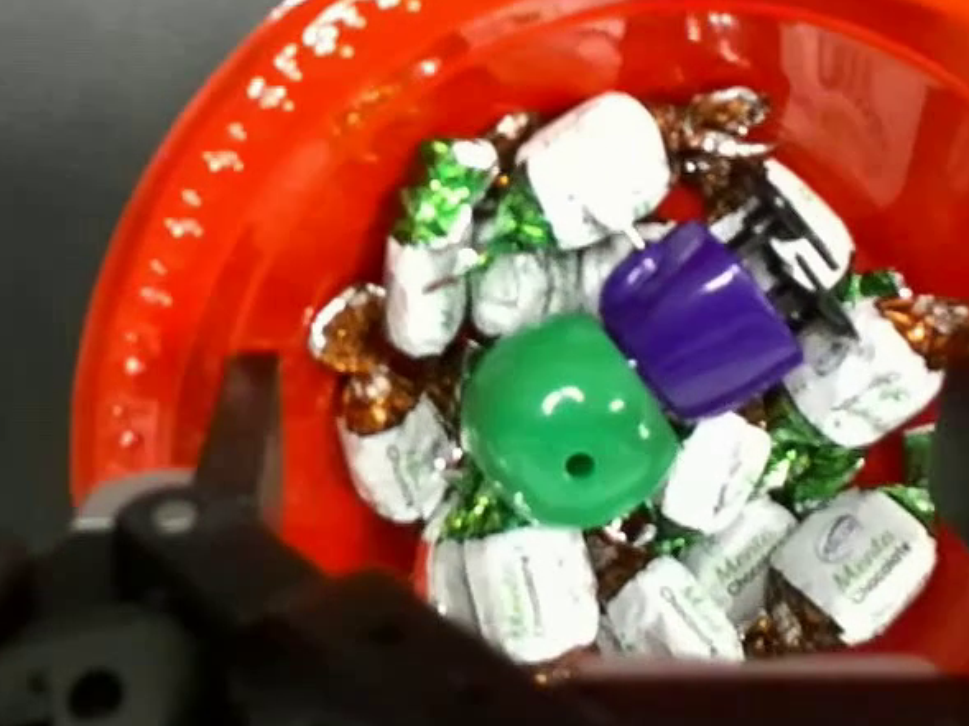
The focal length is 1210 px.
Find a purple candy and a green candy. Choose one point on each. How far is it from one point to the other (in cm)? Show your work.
Purple candy: pixel (701, 333), depth ≈ 17.9 cm
Green candy: pixel (570, 435), depth ≈ 18.1 cm
Gap across the image ≈ 2.5 cm
Depth gap = 18.1 − 17.9 = 0.2 cm
Total distance = √(gap across the image² + depth gap²) = √(2.5² + 0.2²) = 2.5 cm
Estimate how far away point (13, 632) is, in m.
0.10
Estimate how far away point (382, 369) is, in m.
0.20
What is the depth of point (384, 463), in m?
0.20
